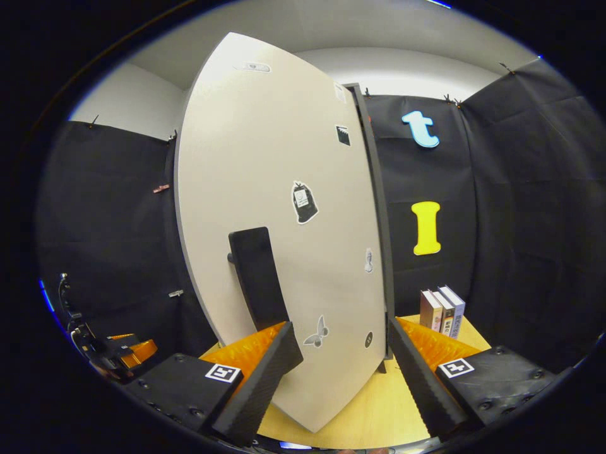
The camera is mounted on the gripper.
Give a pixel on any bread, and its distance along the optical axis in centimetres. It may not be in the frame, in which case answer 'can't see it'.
can't see it
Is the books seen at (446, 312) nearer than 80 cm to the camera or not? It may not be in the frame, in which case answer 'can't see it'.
Yes.
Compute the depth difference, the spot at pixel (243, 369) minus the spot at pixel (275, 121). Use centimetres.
Roughly -12.5 cm.
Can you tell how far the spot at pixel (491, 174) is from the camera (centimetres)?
Roughly 61.5 cm.
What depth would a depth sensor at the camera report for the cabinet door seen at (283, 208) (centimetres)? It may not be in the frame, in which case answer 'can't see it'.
Roughly 20.7 cm.
